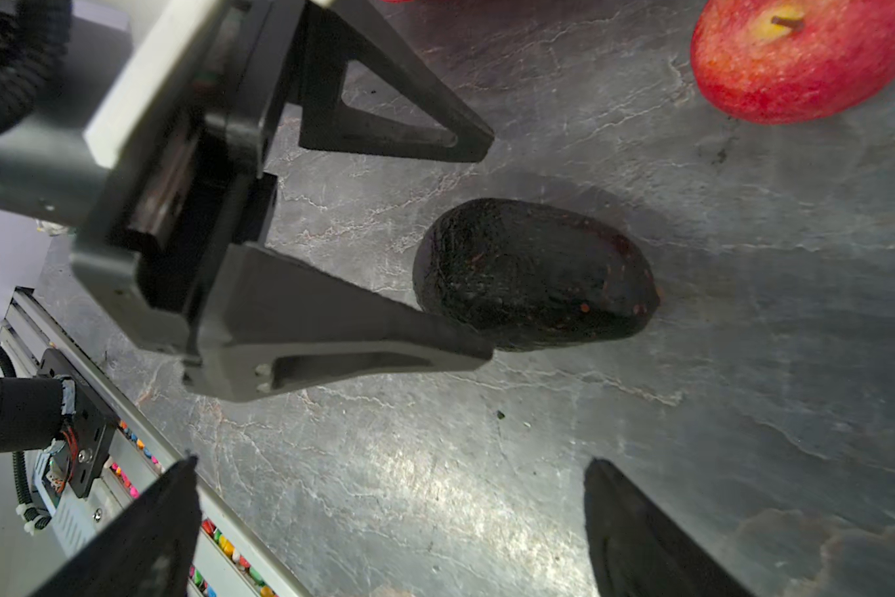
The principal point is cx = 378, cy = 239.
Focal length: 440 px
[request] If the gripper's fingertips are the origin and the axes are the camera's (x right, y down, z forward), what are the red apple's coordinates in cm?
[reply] (12.3, -10.7, 3.2)
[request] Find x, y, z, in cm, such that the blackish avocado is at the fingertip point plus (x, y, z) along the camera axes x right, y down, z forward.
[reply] (4.9, -3.8, 6.1)
